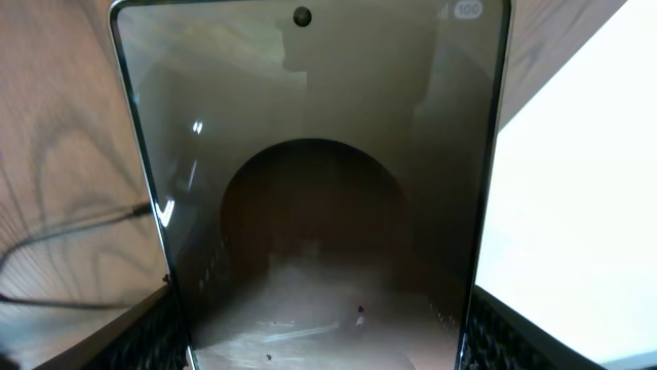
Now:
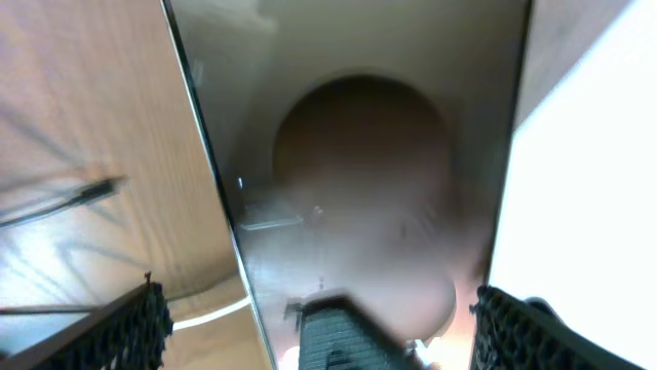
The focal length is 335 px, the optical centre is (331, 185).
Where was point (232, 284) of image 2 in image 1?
hidden
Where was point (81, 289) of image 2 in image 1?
[92, 287]
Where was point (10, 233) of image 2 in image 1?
[70, 237]
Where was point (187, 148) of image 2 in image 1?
hidden
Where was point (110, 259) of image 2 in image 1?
[126, 263]
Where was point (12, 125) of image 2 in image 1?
[115, 166]
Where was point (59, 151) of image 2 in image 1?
[133, 183]
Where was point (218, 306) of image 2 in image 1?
hidden
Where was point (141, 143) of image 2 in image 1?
hidden
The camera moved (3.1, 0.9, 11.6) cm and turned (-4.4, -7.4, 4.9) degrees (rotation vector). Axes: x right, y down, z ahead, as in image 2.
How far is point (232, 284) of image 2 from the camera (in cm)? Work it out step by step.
Match in image 1: hidden, so can't triangulate
Depth by eye ≈ 54.3 cm
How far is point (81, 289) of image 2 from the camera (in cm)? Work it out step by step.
Match in image 1: (92, 287)
Lens distortion: small
Corrected for the turn = (92, 287) rotated by (4.4, 7.4, -4.9) degrees = (163, 269)
Parallax in x = 163 - 81 = 82 px
Pixels from centre = 163 - 331 = -168 px
Depth = (focal length * move right - pixels from centre * move ahead) / parallax = (335 * 3.1 - (-168) * 11.6) / 82 = (1038.5 - (-1948.8)) / 82 = 2987.3 / 82 = 36.4 cm
